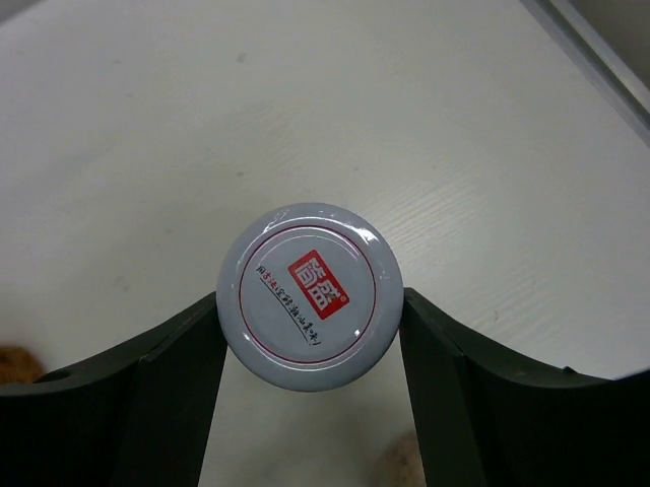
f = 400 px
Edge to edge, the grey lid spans 5.9 cm.
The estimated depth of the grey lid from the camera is 12.6 cm.
